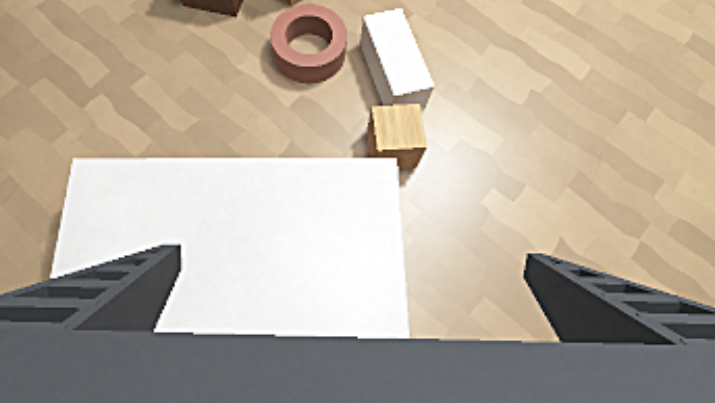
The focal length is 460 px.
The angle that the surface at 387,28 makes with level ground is 0°.
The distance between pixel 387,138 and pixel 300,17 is 4.4 inches.
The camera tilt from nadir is 21°.
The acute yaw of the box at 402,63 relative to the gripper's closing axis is 73°.
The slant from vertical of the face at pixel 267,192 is 90°.
